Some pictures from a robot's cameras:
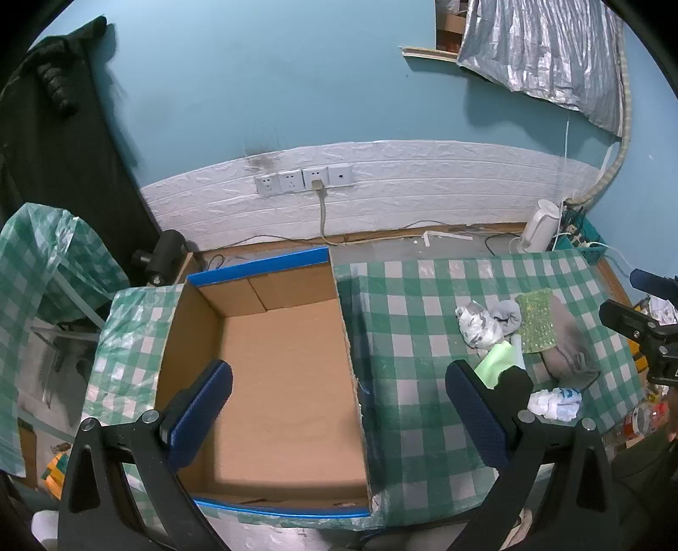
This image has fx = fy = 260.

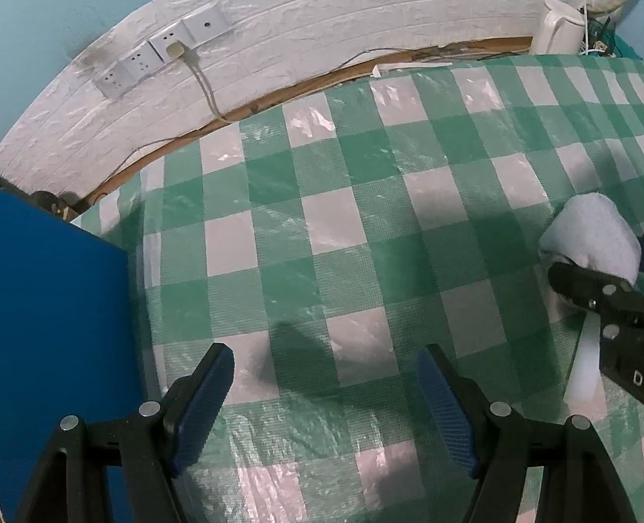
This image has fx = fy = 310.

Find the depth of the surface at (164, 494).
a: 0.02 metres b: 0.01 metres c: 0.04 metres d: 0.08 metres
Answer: c
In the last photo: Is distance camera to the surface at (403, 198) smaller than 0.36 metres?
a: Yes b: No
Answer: a
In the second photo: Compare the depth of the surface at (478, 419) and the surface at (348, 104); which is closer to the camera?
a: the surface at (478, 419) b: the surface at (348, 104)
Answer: a
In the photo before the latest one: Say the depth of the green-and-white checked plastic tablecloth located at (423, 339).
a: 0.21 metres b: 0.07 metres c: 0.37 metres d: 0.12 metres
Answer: c
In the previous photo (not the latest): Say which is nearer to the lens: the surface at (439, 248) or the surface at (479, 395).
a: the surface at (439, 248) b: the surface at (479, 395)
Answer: b
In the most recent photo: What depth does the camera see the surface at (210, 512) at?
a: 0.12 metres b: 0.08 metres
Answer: a
